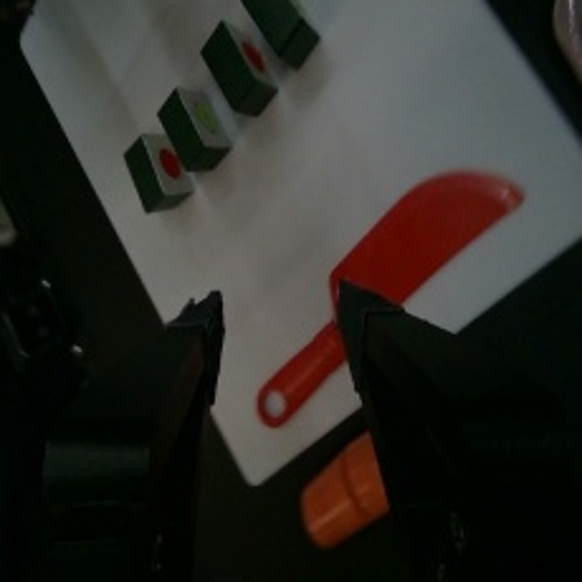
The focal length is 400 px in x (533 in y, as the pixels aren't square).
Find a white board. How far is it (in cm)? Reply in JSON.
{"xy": [411, 79], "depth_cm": 23.4}
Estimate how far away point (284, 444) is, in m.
0.294
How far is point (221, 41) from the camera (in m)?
0.244
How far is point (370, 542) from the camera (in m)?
0.279
